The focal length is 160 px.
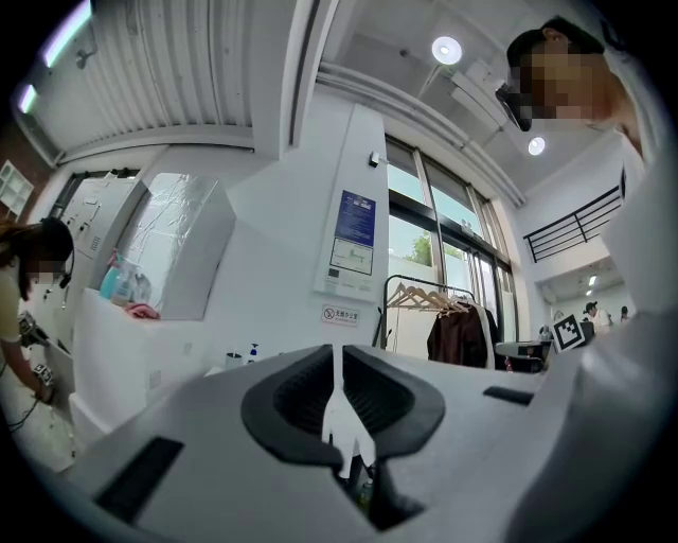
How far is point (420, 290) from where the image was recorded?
1088 millimetres

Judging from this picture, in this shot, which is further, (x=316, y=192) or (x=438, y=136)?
(x=438, y=136)

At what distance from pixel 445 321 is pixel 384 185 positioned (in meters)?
1.42

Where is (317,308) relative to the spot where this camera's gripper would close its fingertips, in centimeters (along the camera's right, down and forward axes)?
(-12.6, 18.7, 85.7)

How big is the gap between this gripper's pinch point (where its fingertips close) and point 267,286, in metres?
0.91

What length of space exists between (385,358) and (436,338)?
159.4cm

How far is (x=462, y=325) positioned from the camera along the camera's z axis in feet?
3.37

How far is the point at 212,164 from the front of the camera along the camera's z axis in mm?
1015

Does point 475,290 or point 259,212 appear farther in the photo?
point 475,290

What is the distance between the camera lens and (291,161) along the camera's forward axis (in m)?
1.24

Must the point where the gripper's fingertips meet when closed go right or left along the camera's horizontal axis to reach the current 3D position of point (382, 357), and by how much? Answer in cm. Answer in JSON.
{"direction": "right", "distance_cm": 1.9}

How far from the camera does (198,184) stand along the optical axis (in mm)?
575

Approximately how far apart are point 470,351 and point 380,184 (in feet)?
5.29

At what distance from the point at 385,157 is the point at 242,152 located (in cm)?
155.5

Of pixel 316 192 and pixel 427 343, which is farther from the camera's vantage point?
pixel 427 343

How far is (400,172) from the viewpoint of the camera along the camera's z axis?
245.1 cm

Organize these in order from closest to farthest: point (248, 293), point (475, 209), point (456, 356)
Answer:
point (248, 293) < point (456, 356) < point (475, 209)

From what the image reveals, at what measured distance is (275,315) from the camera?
88.1cm

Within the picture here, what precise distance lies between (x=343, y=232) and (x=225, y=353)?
107.9 cm

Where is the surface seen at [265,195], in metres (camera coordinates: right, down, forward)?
(-0.527, -0.547, 1.074)

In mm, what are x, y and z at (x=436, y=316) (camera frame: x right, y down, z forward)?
(963, 455, 1353)

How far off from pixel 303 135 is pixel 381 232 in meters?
1.36

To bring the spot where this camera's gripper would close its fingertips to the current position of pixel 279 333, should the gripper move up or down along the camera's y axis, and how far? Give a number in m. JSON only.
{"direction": "down", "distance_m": 0.319}

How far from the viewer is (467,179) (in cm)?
317.5

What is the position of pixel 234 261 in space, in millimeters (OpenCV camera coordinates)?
(-625, -47, 889)

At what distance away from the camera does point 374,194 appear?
1.36 metres

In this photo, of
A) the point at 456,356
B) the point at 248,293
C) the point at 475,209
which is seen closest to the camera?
the point at 248,293
